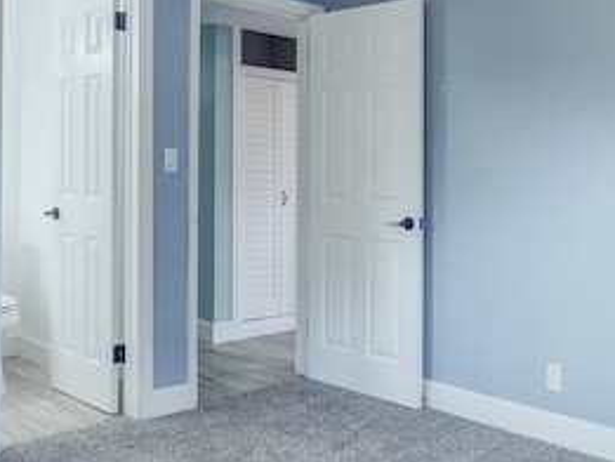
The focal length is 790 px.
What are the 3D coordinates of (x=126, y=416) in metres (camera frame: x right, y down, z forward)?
(-0.85, 0.86, 3.88)

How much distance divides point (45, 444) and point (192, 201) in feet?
4.10

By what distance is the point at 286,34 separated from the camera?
226 inches

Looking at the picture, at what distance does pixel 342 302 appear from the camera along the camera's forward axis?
4.32m

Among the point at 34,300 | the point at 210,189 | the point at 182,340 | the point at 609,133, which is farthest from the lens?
the point at 210,189

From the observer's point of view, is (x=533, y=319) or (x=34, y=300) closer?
(x=533, y=319)

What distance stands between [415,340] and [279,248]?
2047 millimetres

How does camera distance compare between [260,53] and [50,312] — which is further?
[260,53]

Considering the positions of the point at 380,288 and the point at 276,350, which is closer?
the point at 380,288

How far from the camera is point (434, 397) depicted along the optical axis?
13.2ft

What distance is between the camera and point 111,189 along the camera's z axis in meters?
3.81

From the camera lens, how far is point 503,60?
3.66 meters

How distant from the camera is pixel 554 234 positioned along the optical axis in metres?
3.52

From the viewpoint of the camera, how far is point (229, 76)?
215 inches

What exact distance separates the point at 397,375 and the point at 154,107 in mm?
1794

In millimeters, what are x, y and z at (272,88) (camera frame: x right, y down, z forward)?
(-256, -1043, 5690)

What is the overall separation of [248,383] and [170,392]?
687 millimetres

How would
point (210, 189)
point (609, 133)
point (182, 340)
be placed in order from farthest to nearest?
point (210, 189) > point (182, 340) > point (609, 133)

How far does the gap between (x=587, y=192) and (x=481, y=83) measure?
0.75 m

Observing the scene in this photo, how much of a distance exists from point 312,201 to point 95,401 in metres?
1.51

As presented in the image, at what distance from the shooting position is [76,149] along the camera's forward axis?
4061 mm

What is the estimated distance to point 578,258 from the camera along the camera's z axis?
3.45m

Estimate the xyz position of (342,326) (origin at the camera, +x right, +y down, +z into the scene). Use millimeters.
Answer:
(192, 503, 4335)
